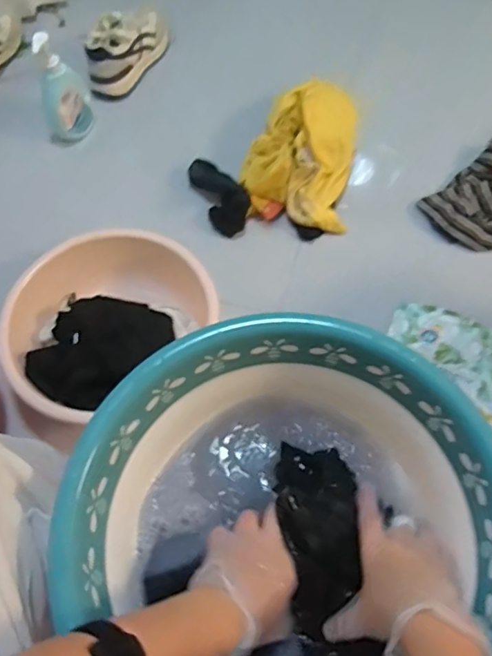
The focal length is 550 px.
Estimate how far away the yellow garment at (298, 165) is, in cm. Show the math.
Edge pixels: (312, 79), (312, 228)
Physical size ≈ 29.1 cm
Size in the image = 228 - 79 = 149 px
Distance from the camera = focal length × physical size / size in the image = 550 × 29.1 / 149 = 107.4 cm
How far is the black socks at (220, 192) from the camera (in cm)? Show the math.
Edge pixels: (195, 159), (235, 235)
Physical size ≈ 16.6 cm
Size in the image = √((235 - 195)² + (235 - 159)²) = 86 px
Distance from the camera = focal length × physical size / size in the image = 550 × 16.6 / 86 = 106.2 cm
